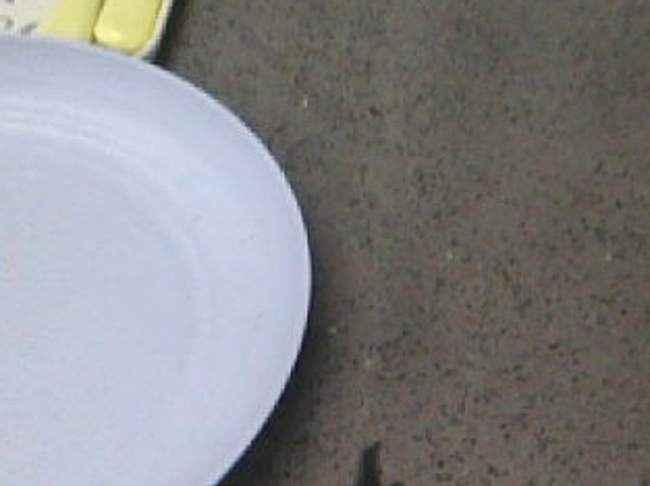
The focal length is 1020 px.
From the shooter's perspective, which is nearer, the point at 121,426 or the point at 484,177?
the point at 121,426

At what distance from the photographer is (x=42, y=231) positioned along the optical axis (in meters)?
0.346

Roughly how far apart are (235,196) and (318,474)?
0.326ft

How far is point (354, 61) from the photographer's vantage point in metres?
0.425

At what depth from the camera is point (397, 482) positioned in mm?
295

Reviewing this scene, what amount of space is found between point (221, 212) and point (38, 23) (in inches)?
5.38

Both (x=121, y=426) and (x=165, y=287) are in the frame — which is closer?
(x=121, y=426)

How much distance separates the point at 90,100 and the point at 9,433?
5.13 inches

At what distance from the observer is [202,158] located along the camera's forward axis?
353mm

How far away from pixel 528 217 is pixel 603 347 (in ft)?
0.200

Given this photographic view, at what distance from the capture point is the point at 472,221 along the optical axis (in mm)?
368

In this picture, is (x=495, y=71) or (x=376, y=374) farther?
(x=495, y=71)

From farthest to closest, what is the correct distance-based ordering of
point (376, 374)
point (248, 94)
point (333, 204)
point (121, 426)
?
point (248, 94)
point (333, 204)
point (376, 374)
point (121, 426)

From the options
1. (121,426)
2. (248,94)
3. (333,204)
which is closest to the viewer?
(121,426)

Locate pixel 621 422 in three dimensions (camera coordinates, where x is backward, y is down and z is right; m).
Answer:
(-0.313, 0.055, 0.092)

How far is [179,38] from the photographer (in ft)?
1.404

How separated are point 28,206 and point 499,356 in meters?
0.167

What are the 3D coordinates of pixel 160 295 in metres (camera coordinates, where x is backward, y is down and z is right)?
(-0.330, 0.017, -0.053)

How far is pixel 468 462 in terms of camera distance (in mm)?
301

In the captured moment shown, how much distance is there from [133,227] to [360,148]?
94mm

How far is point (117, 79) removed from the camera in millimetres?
367

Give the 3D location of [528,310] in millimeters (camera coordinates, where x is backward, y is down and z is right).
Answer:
(-341, 23, 68)

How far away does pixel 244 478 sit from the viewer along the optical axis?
0.965 feet
